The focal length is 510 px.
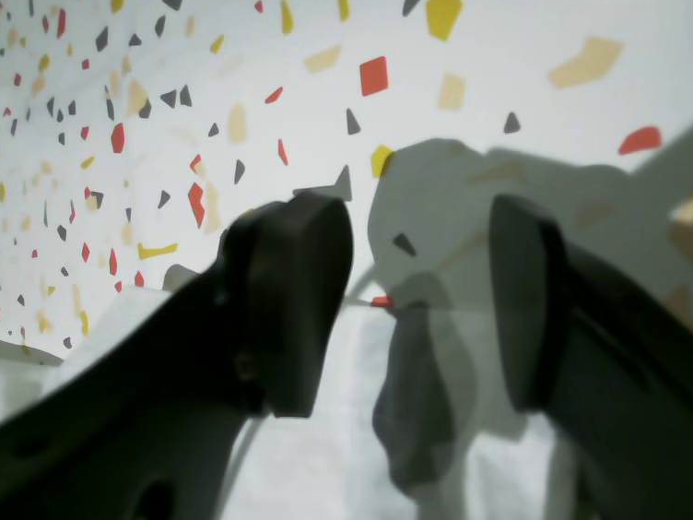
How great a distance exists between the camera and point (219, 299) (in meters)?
0.085

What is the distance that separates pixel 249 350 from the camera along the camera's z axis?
88 millimetres

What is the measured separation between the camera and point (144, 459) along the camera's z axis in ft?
0.225

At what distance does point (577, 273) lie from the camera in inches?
3.11

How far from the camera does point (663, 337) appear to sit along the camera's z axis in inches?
2.54

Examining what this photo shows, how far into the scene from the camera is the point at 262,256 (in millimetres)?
85
